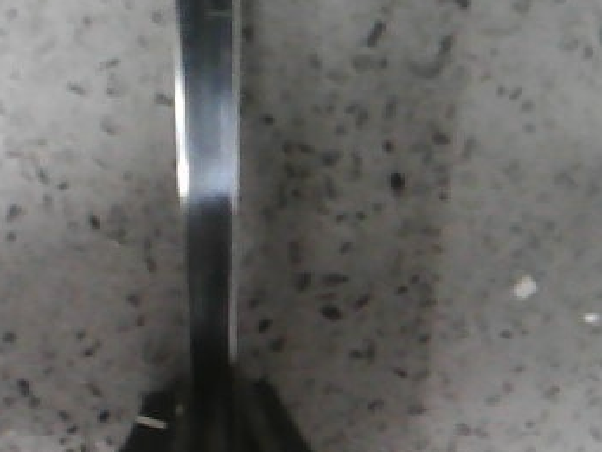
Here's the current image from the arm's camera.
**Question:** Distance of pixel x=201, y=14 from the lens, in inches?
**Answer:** Approximately 4.1 in

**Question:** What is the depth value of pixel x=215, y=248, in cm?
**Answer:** Approximately 11.6 cm

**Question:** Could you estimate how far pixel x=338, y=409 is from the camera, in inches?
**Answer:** Approximately 5.1 in

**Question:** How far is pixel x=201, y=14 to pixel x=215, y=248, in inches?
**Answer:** Approximately 1.2 in

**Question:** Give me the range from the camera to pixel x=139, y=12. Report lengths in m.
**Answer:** Approximately 0.103 m

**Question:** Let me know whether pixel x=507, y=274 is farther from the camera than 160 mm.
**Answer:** No

